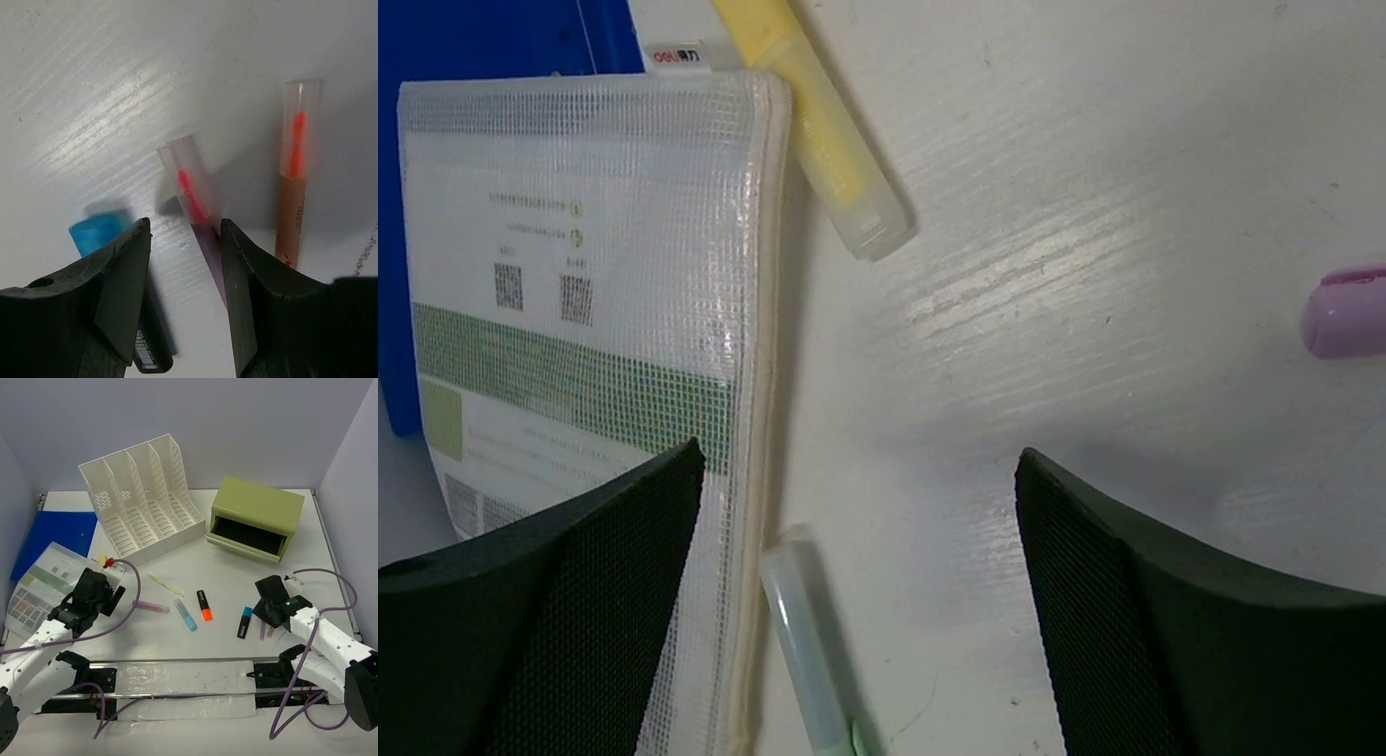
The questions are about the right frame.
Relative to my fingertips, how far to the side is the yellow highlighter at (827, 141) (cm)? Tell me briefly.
Roughly 1.3 cm left.
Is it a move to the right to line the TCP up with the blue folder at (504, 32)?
no
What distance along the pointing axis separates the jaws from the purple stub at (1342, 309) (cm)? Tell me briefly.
2.6 cm along the approach axis.
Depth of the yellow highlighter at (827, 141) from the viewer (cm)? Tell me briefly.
Depth: 20.3 cm.
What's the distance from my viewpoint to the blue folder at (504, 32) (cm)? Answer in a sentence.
The camera is 26.9 cm from the blue folder at (504, 32).
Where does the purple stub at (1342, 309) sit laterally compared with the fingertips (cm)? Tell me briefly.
Estimate: 11.6 cm right.
